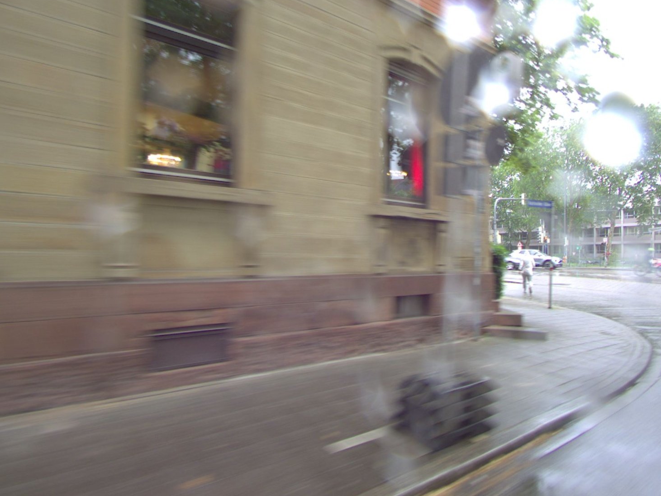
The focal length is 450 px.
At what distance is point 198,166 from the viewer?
4874 mm

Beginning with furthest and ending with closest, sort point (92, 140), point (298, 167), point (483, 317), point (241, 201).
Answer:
point (92, 140) > point (483, 317) > point (298, 167) > point (241, 201)

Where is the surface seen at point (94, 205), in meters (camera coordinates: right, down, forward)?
(-2.00, -0.35, 3.98)

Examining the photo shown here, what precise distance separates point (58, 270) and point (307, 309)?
7.92ft

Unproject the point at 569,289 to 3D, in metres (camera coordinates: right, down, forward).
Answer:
(10.24, 1.72, 18.55)

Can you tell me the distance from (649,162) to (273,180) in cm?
5773

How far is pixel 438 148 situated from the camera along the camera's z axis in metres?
6.61

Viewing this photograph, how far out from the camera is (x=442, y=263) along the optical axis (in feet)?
21.6

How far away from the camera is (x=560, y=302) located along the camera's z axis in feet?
48.5

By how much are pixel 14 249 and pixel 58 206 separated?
17.4 inches

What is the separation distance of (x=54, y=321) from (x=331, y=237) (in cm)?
289

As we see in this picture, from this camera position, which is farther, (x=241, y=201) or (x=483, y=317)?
(x=483, y=317)

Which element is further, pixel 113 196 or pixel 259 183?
pixel 259 183

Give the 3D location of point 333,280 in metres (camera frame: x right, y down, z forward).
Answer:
(0.04, 0.37, 5.36)

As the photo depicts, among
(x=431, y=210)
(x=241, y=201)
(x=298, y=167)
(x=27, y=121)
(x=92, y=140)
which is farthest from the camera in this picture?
(x=92, y=140)

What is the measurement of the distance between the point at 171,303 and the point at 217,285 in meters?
0.47

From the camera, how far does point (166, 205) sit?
437cm

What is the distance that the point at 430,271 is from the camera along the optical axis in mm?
6432

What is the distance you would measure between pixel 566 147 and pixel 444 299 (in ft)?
194

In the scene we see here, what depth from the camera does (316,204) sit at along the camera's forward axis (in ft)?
17.5

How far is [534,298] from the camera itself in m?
16.1

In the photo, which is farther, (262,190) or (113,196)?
(262,190)

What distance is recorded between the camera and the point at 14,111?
3.70m
